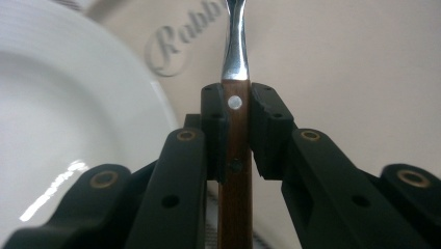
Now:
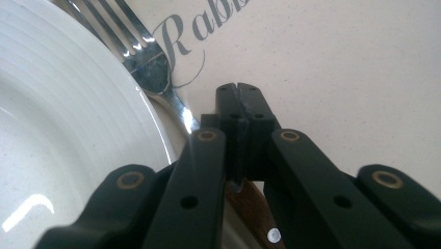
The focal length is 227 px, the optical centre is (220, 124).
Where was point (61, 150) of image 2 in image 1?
[88, 119]
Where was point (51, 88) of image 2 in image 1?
[85, 73]
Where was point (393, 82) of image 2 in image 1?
[329, 70]
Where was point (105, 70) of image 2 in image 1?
[122, 59]
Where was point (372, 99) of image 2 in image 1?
[314, 82]
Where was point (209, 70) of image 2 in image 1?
[193, 64]
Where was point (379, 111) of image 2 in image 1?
[319, 91]
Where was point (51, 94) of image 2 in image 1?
[85, 77]
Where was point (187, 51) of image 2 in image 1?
[177, 51]
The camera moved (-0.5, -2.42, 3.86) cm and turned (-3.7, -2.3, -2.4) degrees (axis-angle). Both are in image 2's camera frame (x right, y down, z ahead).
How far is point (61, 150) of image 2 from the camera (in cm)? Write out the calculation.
Match in image 1: (88, 119)
Lens distortion: small
With the camera's turn undone = (88, 119) rotated by (3.7, 2.3, 2.4) degrees = (100, 99)
Parallax in y = 99 - 150 = -51 px
Pixels from centre = 99 - 124 = -25 px
Depth = (focal length * move down - pixels from centre * move ahead) / parallax = (227 * (-2.42) - (-25) * 3.86) / (-51) = (-549.34 - (-96.5)) / (-51) = -452.84 / (-51) = 8.9 cm
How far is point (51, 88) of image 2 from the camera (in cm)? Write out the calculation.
Match in image 1: (85, 73)
Lens distortion: small
With the camera's turn undone = (85, 73) rotated by (3.7, 2.3, 2.4) degrees = (97, 53)
Parallax in x = 97 - 51 = 46 px
Pixels from centre = 97 - 220 = -123 px
Depth = (focal length * move right - pixels from centre * move ahead) / parallax = (227 * (-0.5) - (-123) * 3.86) / 46 = (-113.5 - (-474.78)) / 46 = 361.28 / 46 = 7.9 cm
